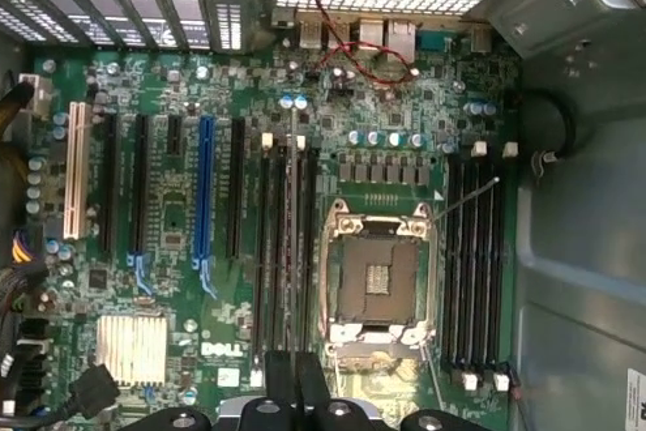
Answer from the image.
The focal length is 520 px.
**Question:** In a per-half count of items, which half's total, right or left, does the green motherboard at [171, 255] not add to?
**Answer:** right

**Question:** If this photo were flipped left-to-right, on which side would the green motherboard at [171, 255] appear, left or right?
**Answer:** right

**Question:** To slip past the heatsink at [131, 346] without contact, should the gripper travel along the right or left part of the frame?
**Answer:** right

